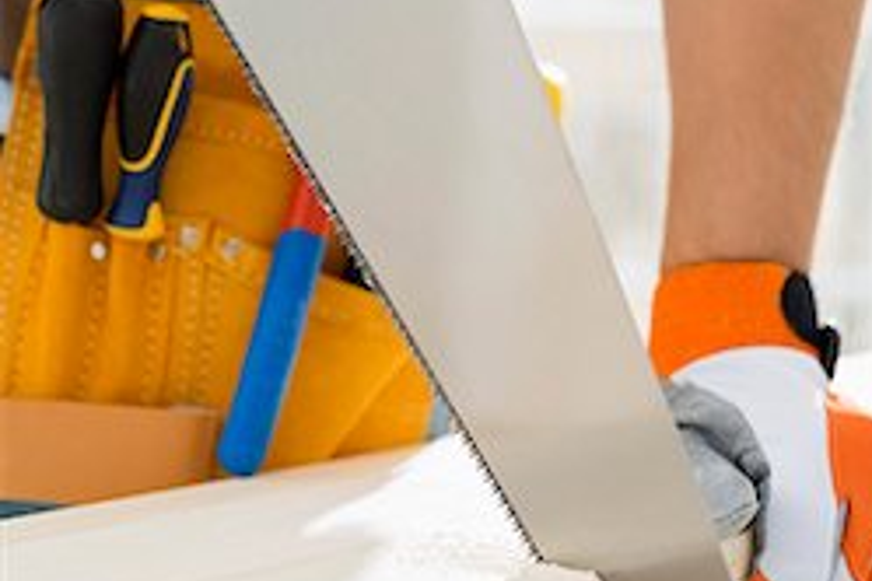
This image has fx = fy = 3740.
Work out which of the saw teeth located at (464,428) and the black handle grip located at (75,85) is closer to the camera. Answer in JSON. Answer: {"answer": "saw teeth"}
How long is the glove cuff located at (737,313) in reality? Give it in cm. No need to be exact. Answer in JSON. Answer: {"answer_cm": 8}
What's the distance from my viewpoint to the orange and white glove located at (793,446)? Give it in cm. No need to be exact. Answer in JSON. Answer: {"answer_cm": 156}
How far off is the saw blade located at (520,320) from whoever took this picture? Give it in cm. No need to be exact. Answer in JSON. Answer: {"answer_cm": 145}
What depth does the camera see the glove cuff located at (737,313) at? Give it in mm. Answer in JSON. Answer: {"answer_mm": 1643}
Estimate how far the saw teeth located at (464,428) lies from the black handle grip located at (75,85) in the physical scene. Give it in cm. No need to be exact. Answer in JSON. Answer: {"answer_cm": 33}
